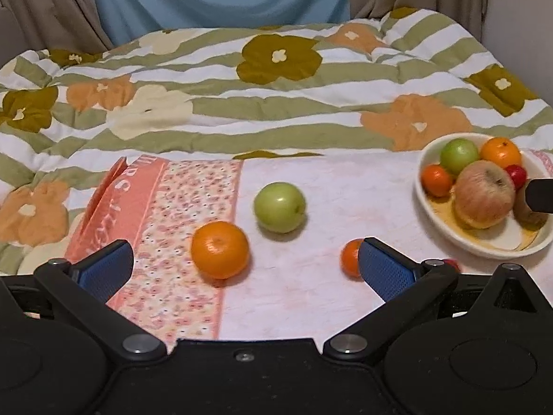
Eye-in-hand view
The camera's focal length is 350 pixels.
> Want the red fruit @ (516, 172) farther from the image centre? Push it from which side, right or left?
(A) right
(B) left
B
> Which direction word would guide someone correctly about where the large orange @ (221, 255) is relative to the kiwi, left or right?
(A) left
(B) right
A
> If the photo were cut vertically halfway between the large orange @ (221, 255) and the kiwi, would the kiwi be on the left or right piece?
(A) left
(B) right
B
> In a coordinate system for this image where y increases upward, would the red fruit @ (516, 172) get a higher y value than the large orange @ (221, 255)?
(A) yes
(B) no
A
> If the camera pans left, will the red fruit @ (516, 172) drift toward the middle of the frame?
(A) no
(B) yes
A
